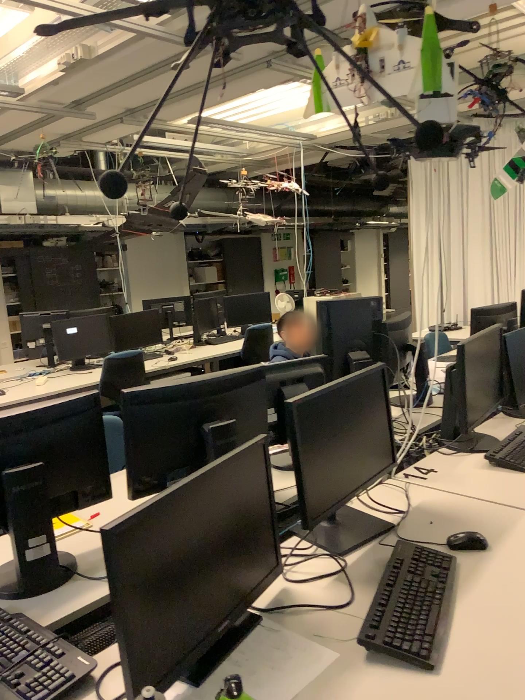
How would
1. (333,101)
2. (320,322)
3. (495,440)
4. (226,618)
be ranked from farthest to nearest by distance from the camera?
(320,322) > (495,440) > (333,101) > (226,618)

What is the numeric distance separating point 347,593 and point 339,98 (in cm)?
130

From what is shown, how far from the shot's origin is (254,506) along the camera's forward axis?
1456 mm

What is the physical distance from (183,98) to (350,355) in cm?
270

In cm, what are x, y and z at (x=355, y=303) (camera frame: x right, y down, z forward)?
(46, -19, 283)

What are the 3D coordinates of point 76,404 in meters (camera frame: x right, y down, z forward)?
(-0.55, 0.19, 1.74)

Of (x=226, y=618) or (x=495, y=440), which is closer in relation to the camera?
(x=226, y=618)

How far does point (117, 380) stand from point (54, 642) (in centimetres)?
332

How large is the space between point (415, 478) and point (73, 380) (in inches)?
126

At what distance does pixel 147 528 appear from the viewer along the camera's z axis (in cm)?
112

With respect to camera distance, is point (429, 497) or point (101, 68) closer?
point (429, 497)

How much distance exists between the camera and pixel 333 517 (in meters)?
1.86

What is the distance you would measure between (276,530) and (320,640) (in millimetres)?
329

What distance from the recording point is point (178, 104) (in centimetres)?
450

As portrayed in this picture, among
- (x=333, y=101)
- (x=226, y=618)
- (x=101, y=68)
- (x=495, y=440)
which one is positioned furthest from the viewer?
(x=101, y=68)

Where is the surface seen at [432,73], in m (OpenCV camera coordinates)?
(0.42, -0.66, 1.43)

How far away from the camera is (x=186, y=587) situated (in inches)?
47.9

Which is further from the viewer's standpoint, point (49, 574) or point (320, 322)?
point (320, 322)

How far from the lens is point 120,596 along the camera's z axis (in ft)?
3.47

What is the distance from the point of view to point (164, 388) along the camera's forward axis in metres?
1.85

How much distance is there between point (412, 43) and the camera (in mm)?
1490

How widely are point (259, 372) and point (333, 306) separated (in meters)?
0.70

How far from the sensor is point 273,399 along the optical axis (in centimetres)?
238
